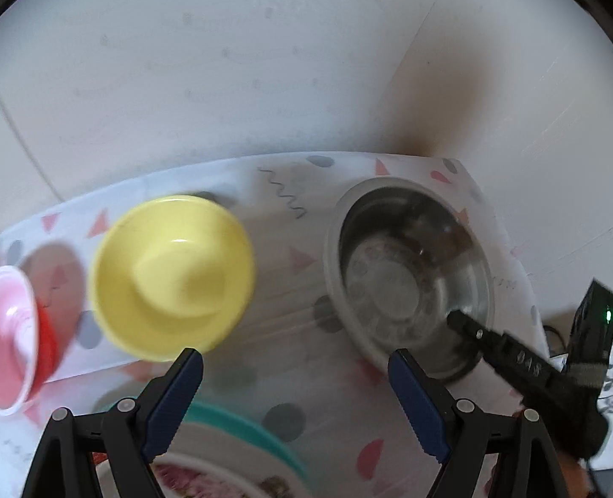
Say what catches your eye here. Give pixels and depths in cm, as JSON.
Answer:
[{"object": "yellow bowl", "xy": [174, 275], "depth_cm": 18.2}]

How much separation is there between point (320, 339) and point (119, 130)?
0.813 feet

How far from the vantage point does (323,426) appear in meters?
0.161

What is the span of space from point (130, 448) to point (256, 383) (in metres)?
0.133

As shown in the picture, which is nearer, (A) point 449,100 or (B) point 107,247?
(B) point 107,247

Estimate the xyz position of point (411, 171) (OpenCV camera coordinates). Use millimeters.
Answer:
(139, -105, 313)

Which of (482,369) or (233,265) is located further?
(482,369)

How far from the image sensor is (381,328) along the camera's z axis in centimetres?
20.7

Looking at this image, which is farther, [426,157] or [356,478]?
[426,157]

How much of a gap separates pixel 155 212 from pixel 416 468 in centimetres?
31.1

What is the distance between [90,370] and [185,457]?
0.104 m

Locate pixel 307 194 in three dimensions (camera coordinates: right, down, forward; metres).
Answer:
(0.001, -0.053, 0.249)

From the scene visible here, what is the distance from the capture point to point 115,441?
41mm

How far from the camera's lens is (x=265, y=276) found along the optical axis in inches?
7.97

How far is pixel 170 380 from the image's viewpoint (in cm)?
7.4

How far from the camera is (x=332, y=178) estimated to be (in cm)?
26.7

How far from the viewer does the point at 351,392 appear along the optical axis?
17.8cm

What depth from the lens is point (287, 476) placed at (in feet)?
0.365
